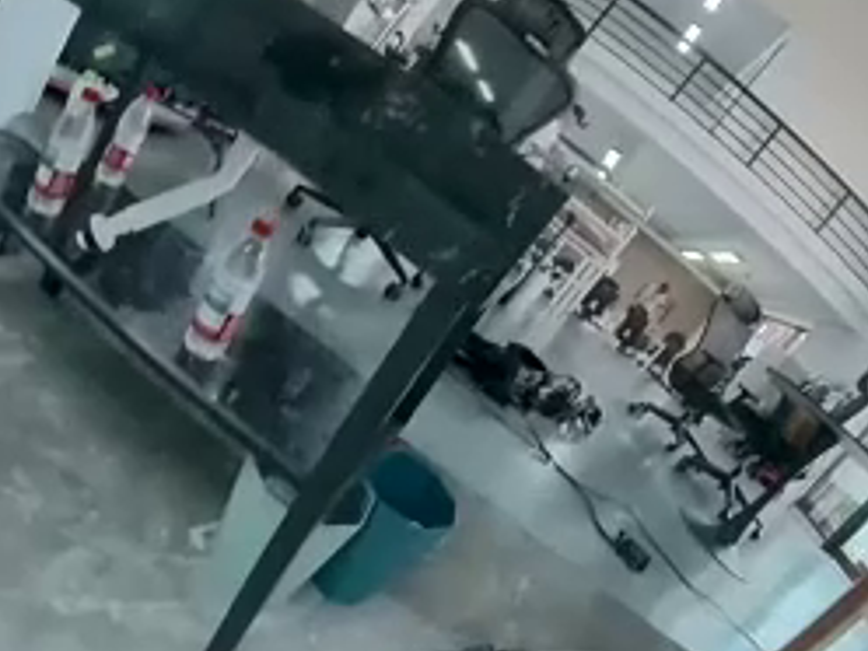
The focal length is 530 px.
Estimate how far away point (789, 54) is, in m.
5.062
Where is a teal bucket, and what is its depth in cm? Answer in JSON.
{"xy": [351, 579], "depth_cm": 100.2}
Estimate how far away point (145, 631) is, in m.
0.706
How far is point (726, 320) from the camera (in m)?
3.312
